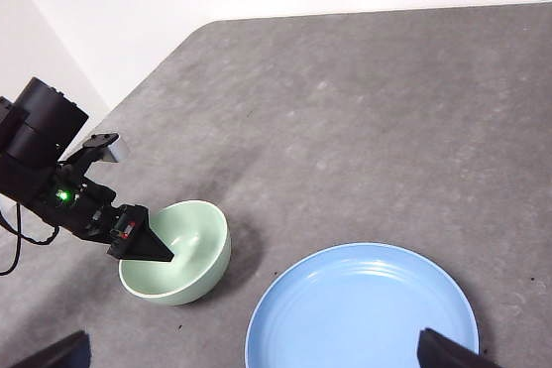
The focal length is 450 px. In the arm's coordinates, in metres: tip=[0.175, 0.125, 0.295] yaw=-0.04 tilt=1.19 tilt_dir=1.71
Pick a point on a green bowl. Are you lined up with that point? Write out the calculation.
Green bowl: at (191, 227)
Going straight down, the gripper lands: below the picture
Error right in the picture ≈ -0.183 m
Error up in the picture ≈ 0.336 m
Picture right, in the arm's axes = (cos(yaw), sin(yaw)) = (cos(-0.04), sin(-0.04)) = (0.999, -0.040)
Picture up, in the arm's axes = (-sin(yaw), cos(yaw)) = (0.040, 0.999)
Move = error right * picture right + error up * picture up = -0.183 * (0.999, -0.040) + 0.336 * (0.040, 0.999) = (-0.169, 0.343) m
New position = tip + move = (0.175, 0.125) + (-0.169, 0.343) = (0.006, 0.468) m
Length of the move = sqrt((-0.169)^2 + 0.343^2) = 0.382 m
Lined up (within 0.02 m)? 0.382 >= 0.02, so no
